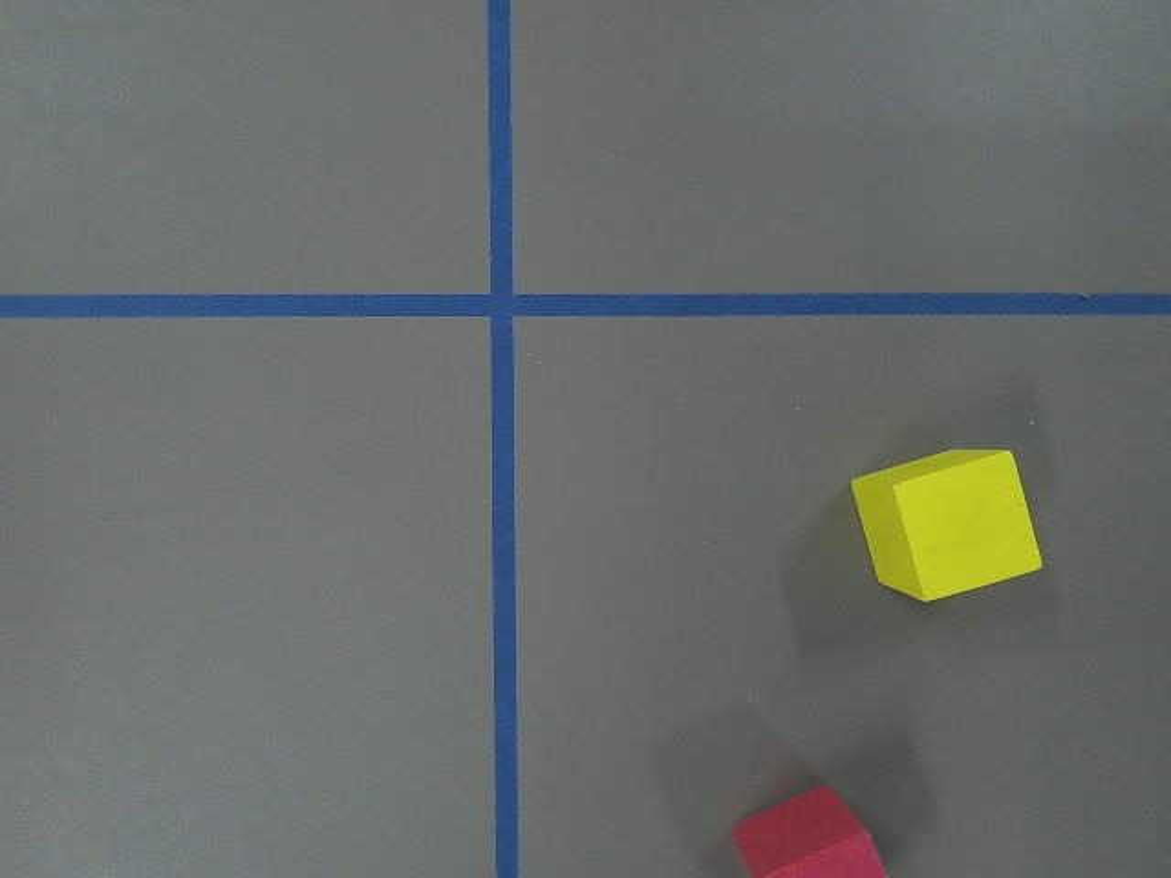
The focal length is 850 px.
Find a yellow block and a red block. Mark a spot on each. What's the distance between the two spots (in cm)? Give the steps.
Yellow block: pixel (945, 516), depth ≈ 33.5 cm
Red block: pixel (811, 836), depth ≈ 34.8 cm
Offset across the image ≈ 14.1 cm
Depth offset = 34.8 - 33.5 = 1.3 cm
Straight-line distance = sqrt(offset across the image^2 + depth offset^2) = sqrt(14.1^2 + 1.3^2) = 14.2 cm
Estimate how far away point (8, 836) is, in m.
0.369
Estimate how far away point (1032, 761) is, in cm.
38.9
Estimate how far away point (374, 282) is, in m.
0.375
